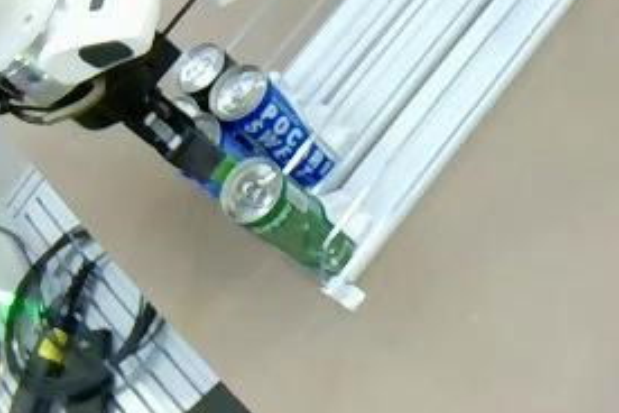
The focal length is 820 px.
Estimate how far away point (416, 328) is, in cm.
65.7
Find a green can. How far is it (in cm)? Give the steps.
Pixel: (261, 200)
Endpoints: (269, 240), (308, 194)
Size in the image = sqrt((308 - 269)^2 + (240 - 194)^2) = 60 px
Real size ≈ 4.5 cm
Distance from the camera = focal length * real size / size in the image = 820 * 4.5 / 60 = 61.5 cm
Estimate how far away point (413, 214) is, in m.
0.698
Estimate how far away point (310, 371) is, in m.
0.675
